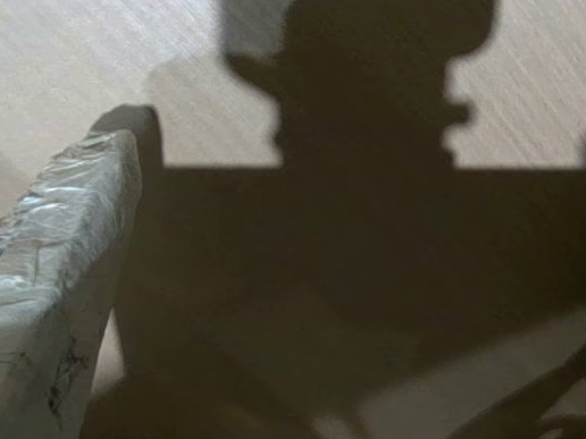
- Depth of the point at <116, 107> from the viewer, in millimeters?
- The point at <116, 107> sits about 142 mm away.
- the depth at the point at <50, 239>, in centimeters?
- 9.4 cm, roughly.
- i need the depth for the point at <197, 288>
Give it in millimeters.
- That's 157 mm.
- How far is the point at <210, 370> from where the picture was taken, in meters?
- That's 0.167 m.
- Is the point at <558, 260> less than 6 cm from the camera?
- No
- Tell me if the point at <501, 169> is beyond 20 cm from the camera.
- No
